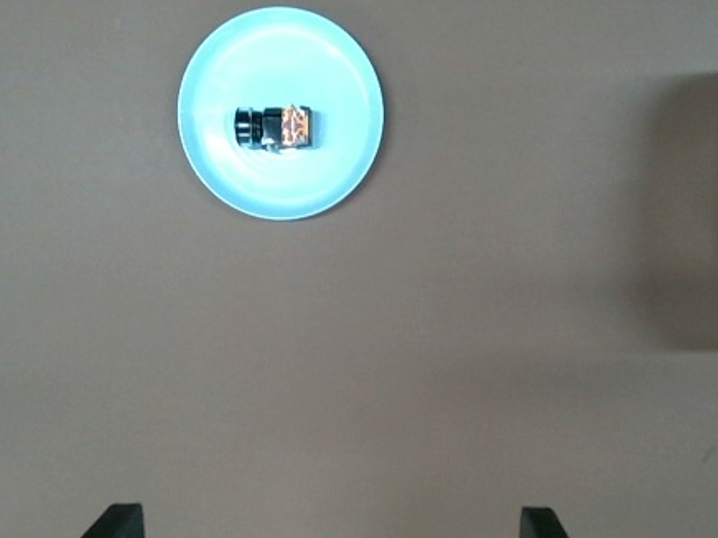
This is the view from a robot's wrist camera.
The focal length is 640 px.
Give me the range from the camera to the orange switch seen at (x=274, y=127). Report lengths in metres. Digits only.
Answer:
0.574
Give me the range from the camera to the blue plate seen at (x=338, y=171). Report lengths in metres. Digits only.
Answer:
0.595
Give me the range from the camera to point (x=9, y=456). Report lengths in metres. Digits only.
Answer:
0.642
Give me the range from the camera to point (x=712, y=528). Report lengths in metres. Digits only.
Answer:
0.621
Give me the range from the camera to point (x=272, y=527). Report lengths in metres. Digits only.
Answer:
0.639
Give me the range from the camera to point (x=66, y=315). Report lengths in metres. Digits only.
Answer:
0.625
